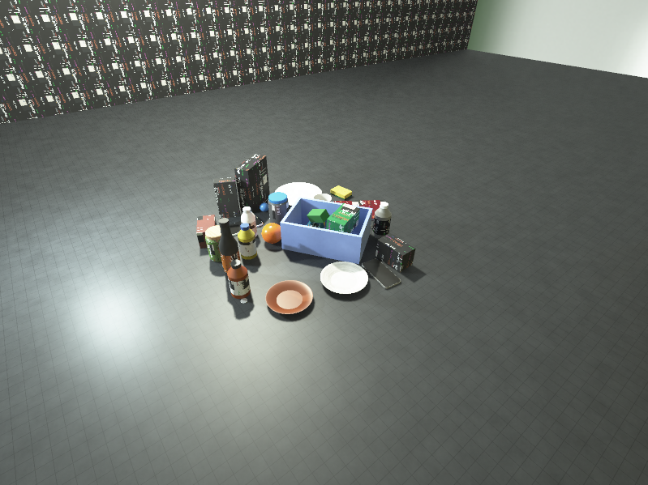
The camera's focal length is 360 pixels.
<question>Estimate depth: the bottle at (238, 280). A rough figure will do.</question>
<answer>1.1 meters</answer>
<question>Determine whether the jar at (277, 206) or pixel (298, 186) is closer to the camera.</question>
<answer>The jar at (277, 206)</answer>
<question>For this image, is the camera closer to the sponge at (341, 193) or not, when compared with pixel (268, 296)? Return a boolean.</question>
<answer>False</answer>
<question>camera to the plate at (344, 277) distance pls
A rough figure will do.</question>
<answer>1.2 meters</answer>
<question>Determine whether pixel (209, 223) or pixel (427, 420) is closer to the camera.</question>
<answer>Pixel (427, 420)</answer>
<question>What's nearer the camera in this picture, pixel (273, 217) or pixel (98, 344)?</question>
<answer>Pixel (98, 344)</answer>
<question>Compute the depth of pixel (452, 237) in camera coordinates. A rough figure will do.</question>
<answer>1.4 meters</answer>
